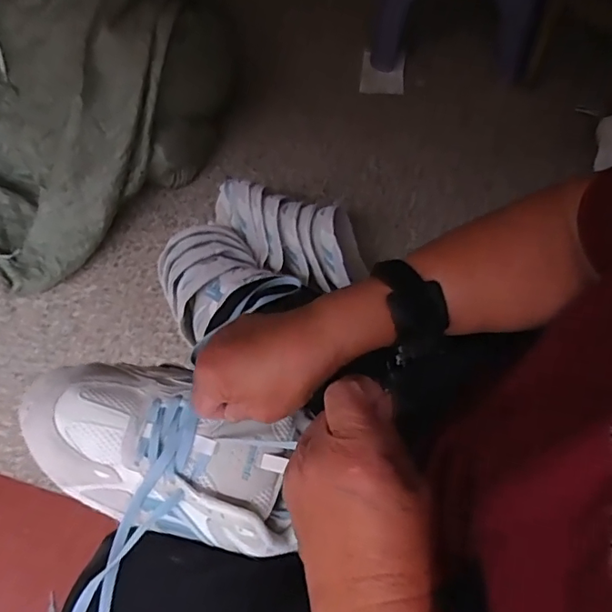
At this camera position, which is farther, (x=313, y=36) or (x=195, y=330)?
(x=313, y=36)

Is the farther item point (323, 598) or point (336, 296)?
point (336, 296)

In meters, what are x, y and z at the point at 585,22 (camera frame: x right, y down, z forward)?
(0.562, -0.573, 0.973)

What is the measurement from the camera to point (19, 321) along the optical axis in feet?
3.231

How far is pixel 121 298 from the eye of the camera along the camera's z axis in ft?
3.287

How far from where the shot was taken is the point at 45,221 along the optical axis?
1019 millimetres

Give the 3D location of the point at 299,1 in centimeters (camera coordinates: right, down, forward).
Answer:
(-1.9, -93.5, 149.4)

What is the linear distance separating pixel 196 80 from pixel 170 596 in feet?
3.334

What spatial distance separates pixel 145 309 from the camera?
98.9 cm

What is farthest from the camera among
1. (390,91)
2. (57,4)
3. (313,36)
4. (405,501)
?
(313,36)

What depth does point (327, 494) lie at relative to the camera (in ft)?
0.836

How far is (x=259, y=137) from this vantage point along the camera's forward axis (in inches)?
45.50

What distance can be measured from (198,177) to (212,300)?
45.5 centimetres

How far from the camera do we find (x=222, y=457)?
0.379 m

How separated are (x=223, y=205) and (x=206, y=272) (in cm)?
20.1

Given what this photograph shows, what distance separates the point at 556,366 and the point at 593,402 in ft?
0.138

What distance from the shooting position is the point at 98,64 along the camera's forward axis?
0.971 meters

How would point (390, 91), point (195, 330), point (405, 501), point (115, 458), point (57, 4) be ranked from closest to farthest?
point (405, 501) < point (115, 458) < point (195, 330) < point (57, 4) < point (390, 91)

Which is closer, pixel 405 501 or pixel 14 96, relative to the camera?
pixel 405 501

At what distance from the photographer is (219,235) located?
0.899 m

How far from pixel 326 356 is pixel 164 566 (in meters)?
0.196

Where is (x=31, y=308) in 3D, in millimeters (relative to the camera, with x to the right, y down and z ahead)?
(-528, 1, 999)

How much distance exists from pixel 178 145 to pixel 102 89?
0.595 feet
